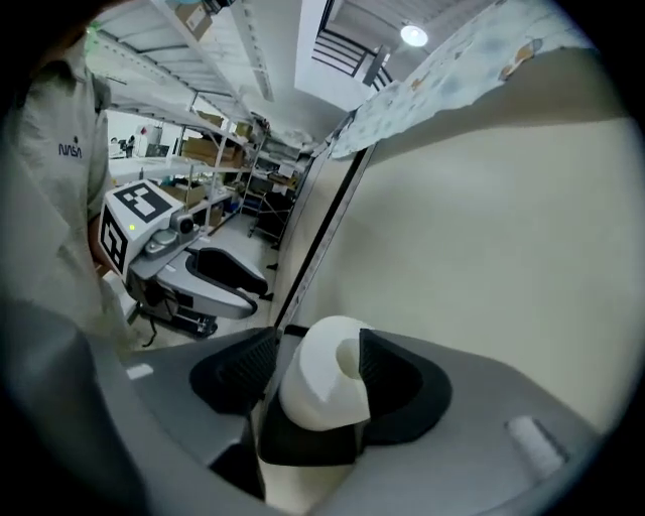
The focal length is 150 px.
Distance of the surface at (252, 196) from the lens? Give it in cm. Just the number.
314.7
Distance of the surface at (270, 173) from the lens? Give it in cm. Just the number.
297.7
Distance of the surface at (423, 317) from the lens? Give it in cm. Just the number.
12.1
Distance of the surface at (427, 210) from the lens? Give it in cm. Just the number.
16.5
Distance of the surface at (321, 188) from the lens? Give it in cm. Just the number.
95.2
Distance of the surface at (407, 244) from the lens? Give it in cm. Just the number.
18.5
